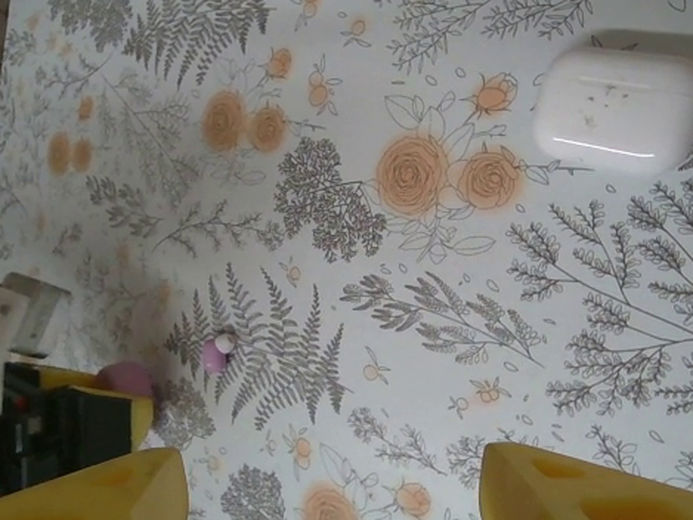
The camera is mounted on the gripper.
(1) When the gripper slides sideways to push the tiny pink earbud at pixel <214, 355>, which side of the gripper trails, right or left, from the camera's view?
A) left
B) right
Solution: B) right
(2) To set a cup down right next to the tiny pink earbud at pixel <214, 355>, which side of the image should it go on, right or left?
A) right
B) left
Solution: B) left
